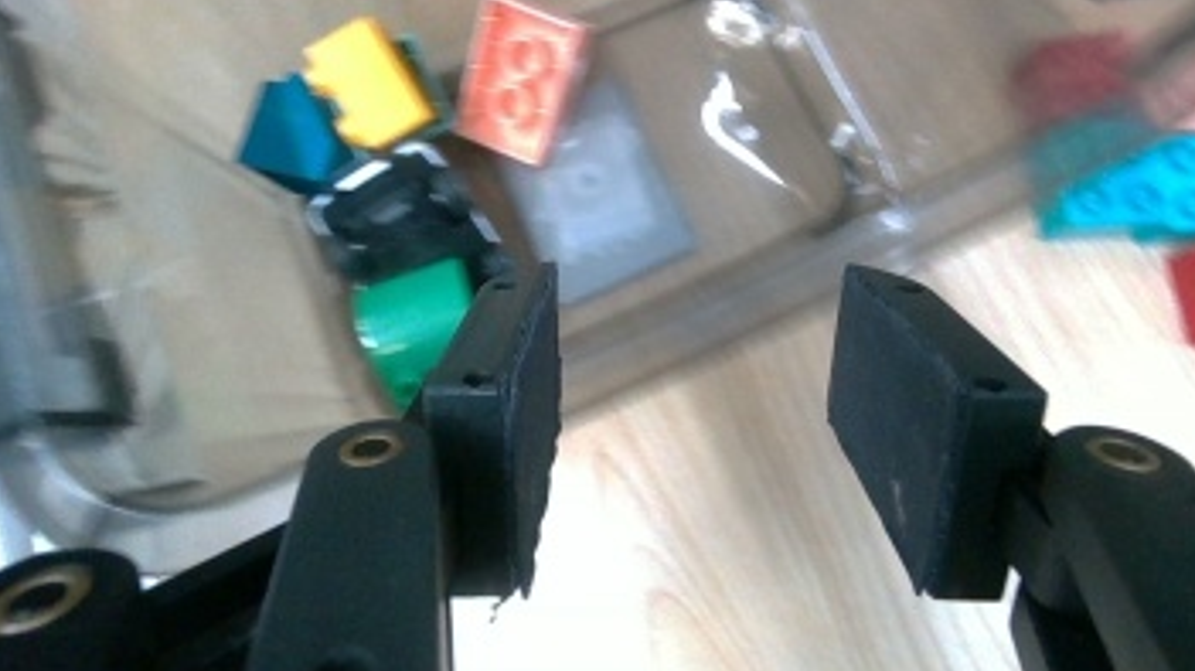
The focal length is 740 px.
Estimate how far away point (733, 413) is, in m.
0.244
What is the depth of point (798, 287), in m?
0.252
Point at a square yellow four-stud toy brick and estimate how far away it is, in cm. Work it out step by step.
Position in the image: (359, 69)
Opposite edges: (333, 31), (398, 139)
Apparent size = sqrt((398 - 333)**2 + (139 - 31)**2) = 126 px
True size ~ 3.4 cm
Depth = focal length * true size / apparent size = 740 * 3.4 / 126 = 20.0 cm
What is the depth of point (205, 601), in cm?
6.3
